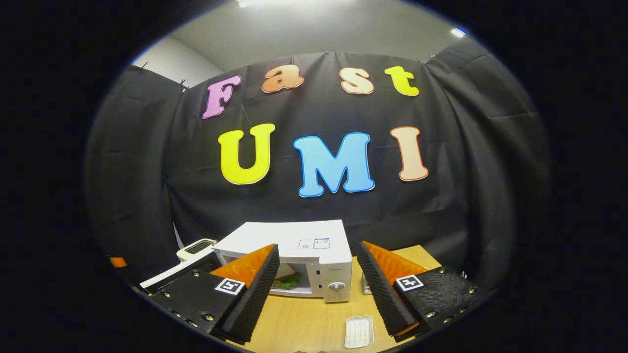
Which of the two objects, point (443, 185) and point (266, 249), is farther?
point (443, 185)

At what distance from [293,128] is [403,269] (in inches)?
28.70

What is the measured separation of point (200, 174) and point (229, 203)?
9.92 inches

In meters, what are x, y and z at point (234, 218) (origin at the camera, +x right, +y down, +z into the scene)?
(-0.414, 0.224, 0.708)

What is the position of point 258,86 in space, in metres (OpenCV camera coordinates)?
(-0.314, -0.590, 0.689)

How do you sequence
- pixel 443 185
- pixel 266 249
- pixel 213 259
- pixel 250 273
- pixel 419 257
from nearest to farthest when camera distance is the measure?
pixel 250 273
pixel 266 249
pixel 213 259
pixel 419 257
pixel 443 185

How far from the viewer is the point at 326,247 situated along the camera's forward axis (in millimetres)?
398

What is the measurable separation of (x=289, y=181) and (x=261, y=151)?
0.208 m

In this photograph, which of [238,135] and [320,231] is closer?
[320,231]

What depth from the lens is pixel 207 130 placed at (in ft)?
2.281

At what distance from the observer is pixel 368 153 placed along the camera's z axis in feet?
2.271

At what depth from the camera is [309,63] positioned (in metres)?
0.678

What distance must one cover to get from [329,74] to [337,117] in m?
0.325

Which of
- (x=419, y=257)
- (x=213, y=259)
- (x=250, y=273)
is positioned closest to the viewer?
(x=250, y=273)

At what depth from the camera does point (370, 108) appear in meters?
0.681

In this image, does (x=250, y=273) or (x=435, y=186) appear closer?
(x=250, y=273)

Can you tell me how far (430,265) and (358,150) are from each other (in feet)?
2.259

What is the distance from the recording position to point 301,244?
423mm

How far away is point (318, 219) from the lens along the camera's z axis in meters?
0.711

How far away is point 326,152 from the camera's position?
2.294 feet

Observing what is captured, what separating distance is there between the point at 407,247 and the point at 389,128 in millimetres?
707

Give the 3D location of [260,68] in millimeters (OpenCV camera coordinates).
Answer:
(-337, -774, 686)

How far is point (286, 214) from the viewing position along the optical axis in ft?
2.345
